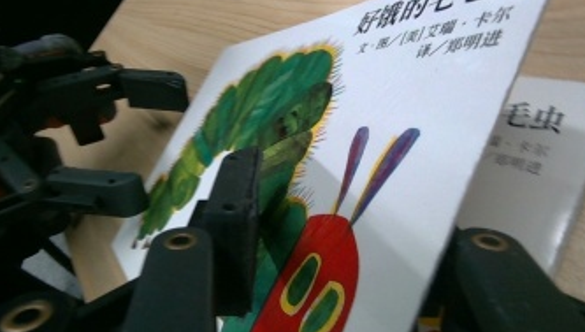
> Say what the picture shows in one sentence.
The picture shows a Chinese children's book with a caterpillar on the cover, seen close up with black gripper parts around it and a second book behind it on a wooden surface.
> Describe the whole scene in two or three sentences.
A white picture book with a green caterpillar with a red head on its cover is tilted up among black gripper parts. Behind it, another white book with Chinese text lies on a light wooden surface. More black mechanical parts are visible at the left.
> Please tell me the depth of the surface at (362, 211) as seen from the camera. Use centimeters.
8.1 cm.
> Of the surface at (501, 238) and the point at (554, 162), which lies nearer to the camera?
The surface at (501, 238).
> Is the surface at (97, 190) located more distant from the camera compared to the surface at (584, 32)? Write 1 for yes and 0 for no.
1
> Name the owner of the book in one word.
Unknown
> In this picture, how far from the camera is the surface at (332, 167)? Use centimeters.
9.4 cm.
